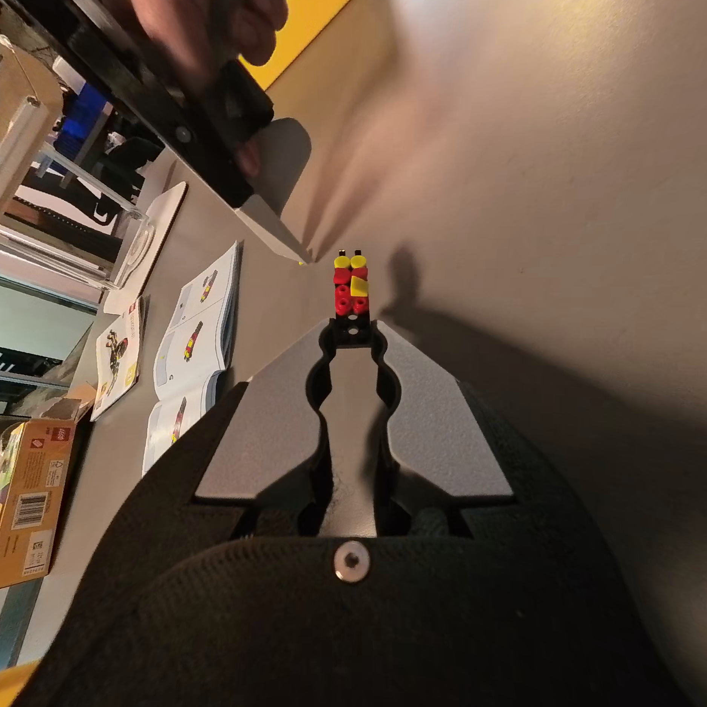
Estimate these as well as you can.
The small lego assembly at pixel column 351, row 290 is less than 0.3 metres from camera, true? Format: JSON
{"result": true}

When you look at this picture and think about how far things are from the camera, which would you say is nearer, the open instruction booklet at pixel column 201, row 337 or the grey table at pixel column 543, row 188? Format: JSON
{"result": "grey table"}

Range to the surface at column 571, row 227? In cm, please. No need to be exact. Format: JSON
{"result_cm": 12}

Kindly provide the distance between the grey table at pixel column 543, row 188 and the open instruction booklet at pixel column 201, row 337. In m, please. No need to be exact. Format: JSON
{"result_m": 0.26}

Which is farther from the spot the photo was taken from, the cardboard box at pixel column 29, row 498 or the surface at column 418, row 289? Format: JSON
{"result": "cardboard box at pixel column 29, row 498"}

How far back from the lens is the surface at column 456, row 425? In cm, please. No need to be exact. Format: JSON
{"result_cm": 8}

